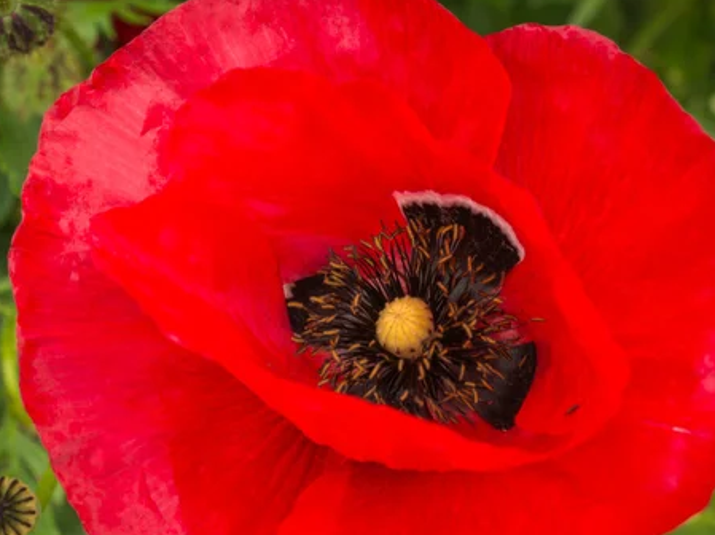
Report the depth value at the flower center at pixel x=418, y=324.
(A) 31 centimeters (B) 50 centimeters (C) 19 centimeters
(C) 19 centimeters
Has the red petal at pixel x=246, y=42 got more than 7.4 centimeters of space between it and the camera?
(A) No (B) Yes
(B) Yes
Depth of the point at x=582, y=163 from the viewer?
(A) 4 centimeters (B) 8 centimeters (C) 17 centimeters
(C) 17 centimeters
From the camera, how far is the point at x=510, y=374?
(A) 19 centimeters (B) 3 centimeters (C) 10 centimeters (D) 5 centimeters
(A) 19 centimeters
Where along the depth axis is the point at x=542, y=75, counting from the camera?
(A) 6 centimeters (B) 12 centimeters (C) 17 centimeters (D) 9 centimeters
(C) 17 centimeters
